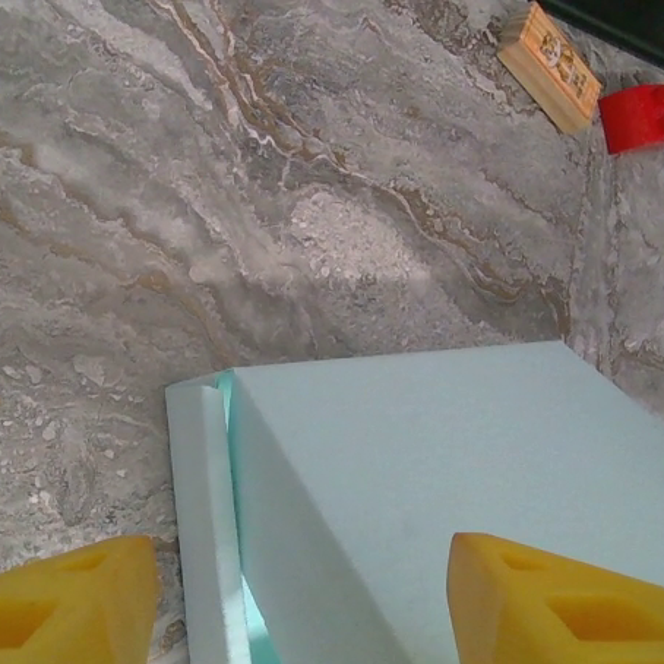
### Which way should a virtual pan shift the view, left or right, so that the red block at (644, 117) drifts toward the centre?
right

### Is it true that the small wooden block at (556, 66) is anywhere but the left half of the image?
yes

